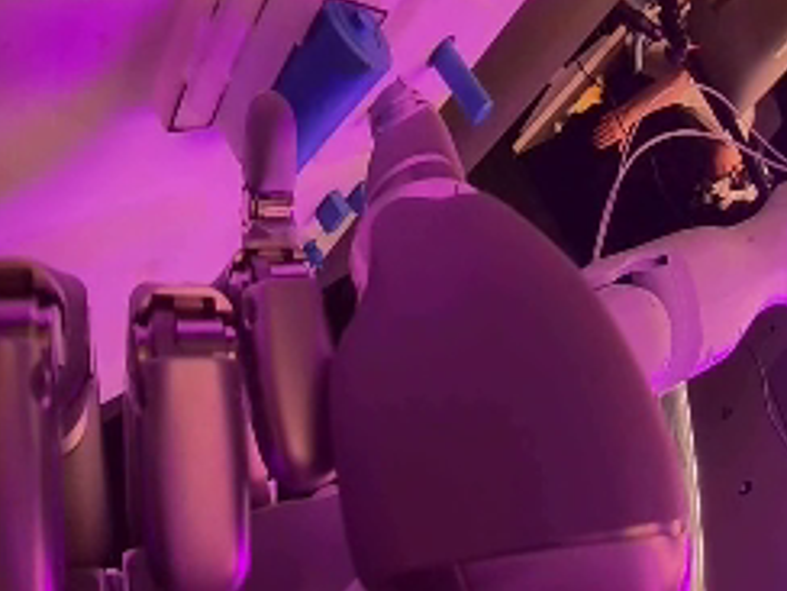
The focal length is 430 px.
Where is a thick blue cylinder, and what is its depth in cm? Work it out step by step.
Position in the image: (346, 50)
Edge pixels: (294, 54), (353, 105)
Size in the image = sqrt((353 - 294)**2 + (105 - 54)**2) = 78 px
True size ~ 2.4 cm
Distance from the camera = focal length * true size / size in the image = 430 * 2.4 / 78 = 13.2 cm
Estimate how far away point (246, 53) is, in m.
0.134
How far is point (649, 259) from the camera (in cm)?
31.6
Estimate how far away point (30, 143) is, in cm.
11.0
